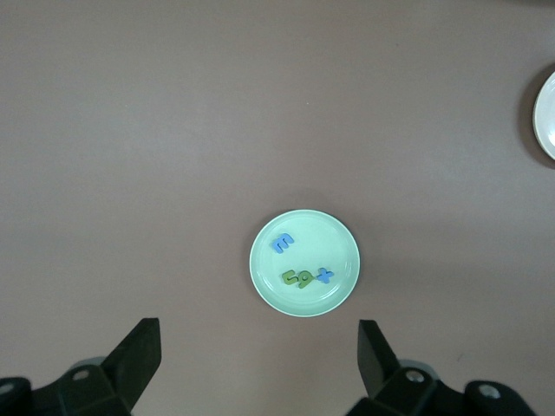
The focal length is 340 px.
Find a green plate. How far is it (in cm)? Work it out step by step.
Location: (303, 244)
Endpoints: (250, 263), (359, 263)
Span in pixels = 359 − 250 = 109 px
Actual span ≈ 19.9 cm
Distance = focal length × actual span ÷ span in pixels = 340 × 19.9 ÷ 109 = 62.1 cm
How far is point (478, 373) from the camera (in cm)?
65.6
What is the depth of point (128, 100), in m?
0.606
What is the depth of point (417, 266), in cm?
63.6
